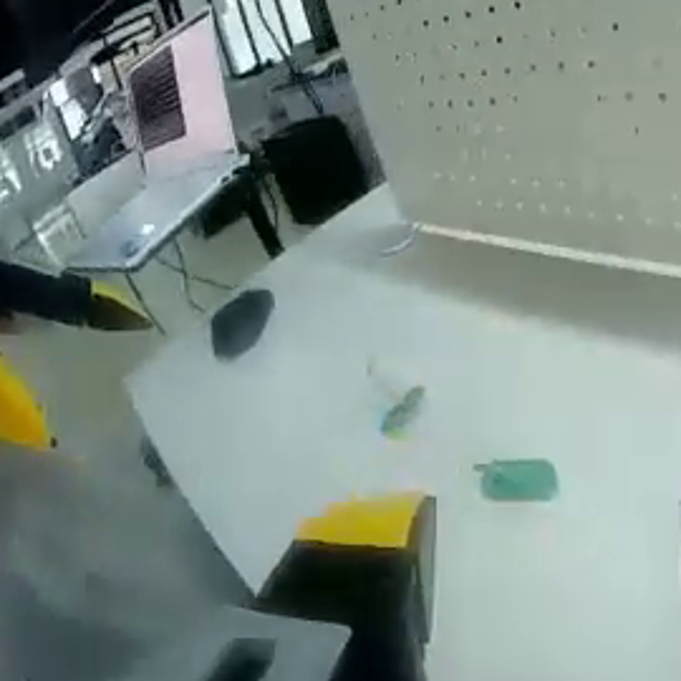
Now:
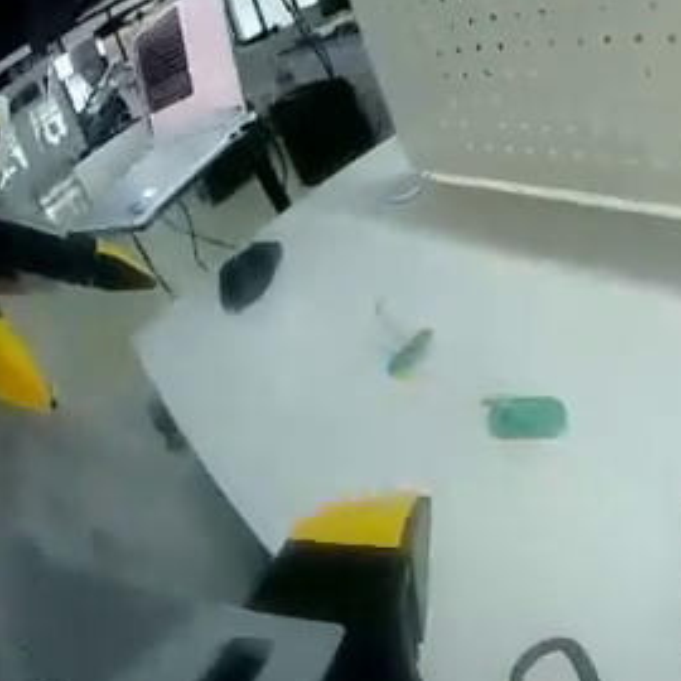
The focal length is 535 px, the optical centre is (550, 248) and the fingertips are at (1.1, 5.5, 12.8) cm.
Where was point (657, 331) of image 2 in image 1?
[648, 391]
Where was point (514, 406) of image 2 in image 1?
[506, 469]
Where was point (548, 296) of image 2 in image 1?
[536, 353]
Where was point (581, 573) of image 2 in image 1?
[571, 632]
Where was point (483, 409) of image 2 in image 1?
[475, 472]
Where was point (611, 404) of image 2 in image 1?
[604, 465]
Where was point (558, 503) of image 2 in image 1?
[551, 564]
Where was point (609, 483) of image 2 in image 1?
[600, 543]
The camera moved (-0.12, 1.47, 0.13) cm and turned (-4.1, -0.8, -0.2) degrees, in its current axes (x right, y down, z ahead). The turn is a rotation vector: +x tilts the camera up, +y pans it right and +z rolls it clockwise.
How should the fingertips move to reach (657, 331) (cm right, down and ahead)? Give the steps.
Same point in image 1: (648, 391)
Lens distortion: too large to triangulate
Depth ≈ 33.7 cm
Right of the camera ≈ 6.8 cm
Down from the camera ≈ 5.4 cm
Offset = (right, down, depth) - fingertips = (6.8, 5.4, 33.7) - (1.1, 5.5, 12.8) = (5.7, -0.1, 20.9) cm
Would the fingertips close on that exact spot? no
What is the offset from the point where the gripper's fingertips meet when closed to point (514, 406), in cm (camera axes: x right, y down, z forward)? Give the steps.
Same point in image 1: (506, 469)
Lens distortion: too large to triangulate
Depth ≈ 29.7 cm
Right of the camera ≈ -2.1 cm
Down from the camera ≈ 9.1 cm
Offset = (right, down, depth) - fingertips = (-2.1, 9.1, 29.7) - (1.1, 5.5, 12.8) = (-3.2, 3.6, 16.9) cm
Would the fingertips close on that exact spot? no
